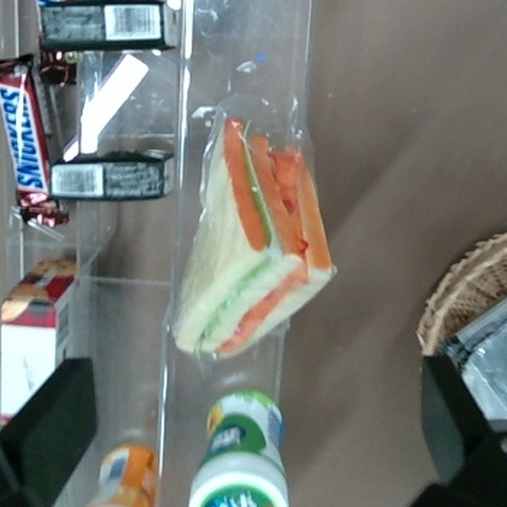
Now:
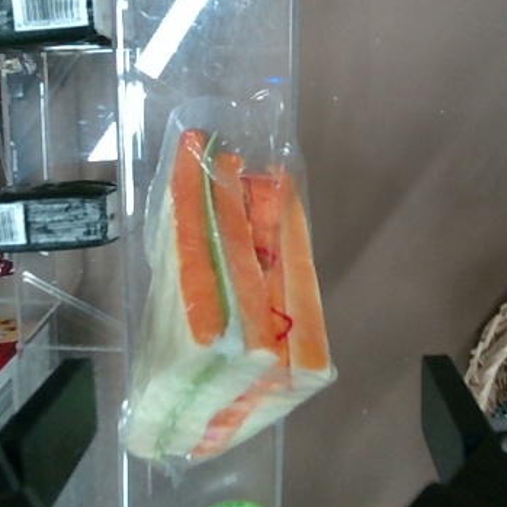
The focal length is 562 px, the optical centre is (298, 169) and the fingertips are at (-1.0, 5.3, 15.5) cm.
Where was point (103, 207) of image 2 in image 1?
[162, 170]
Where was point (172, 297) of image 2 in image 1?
[232, 225]
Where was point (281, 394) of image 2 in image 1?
[298, 289]
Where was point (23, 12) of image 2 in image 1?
[113, 26]
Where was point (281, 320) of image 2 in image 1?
[301, 243]
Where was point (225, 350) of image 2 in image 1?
[271, 254]
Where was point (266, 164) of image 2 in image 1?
[286, 145]
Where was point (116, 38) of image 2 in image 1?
[178, 47]
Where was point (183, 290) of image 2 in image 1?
[241, 220]
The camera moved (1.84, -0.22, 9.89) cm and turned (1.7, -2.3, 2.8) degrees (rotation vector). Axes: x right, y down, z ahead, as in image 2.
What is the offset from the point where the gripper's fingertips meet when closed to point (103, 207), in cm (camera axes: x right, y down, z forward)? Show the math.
Same point in image 1: (162, 170)
Lens distortion: small
Corrected for the turn = (162, 170) rotated by (-1.7, 2.3, -2.8) degrees = (186, 193)
Disparity in x = 186 - 103 = 83 px
Pixels from centre = 186 - 298 = -112 px
Depth = (focal length · move right - pixels from centre · move ahead) / disparity = (562 · 1.84 - (-112) · 9.89) / 83 = (1034.08 - (-1107.68)) / 83 = 2141.76 / 83 = 25.8 cm
Right of the camera = (x - centre x) · depth / focal length = (103 - 298) · 25.8 / 562 = -9.0 cm
Down from the camera = (y - centre y) · depth / focal length = (207 - 169) · 25.8 / 562 = 1.7 cm
From the fingertips = (right, down, depth) - fingertips = (-9.0, 1.7, 25.8) - (-1.0, 5.3, 15.5) = (-8.0, -3.6, 10.3) cm
Between the fingers? no
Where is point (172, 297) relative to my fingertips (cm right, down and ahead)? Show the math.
Same point in image 1: (232, 225)
Lens distortion: small
Corrected for the turn = (232, 225) rotated by (-1.7, 2.3, -2.8) degrees = (258, 244)
Disparity in x = 258 - 172 = 86 px
Pixels from centre = 258 - 298 = -40 px
Depth = (focal length · move right - pixels from centre · move ahead) / disparity = (562 · 1.84 - (-40) · 9.89) / 86 = (1034.08 - (-395.6)) / 86 = 1429.68 / 86 = 16.6 cm
Right of the camera = (x - centre x) · depth / focal length = (172 - 298) · 16.6 / 562 = -3.7 cm
Down from the camera = (y - centre y) · depth / focal length = (297 - 169) · 16.6 / 562 = 3.8 cm
From the fingertips = (right, down, depth) - fingertips = (-3.7, 3.8, 16.6) - (-1.0, 5.3, 15.5) = (-2.7, -1.5, 1.1) cm
Between the fingers? maybe
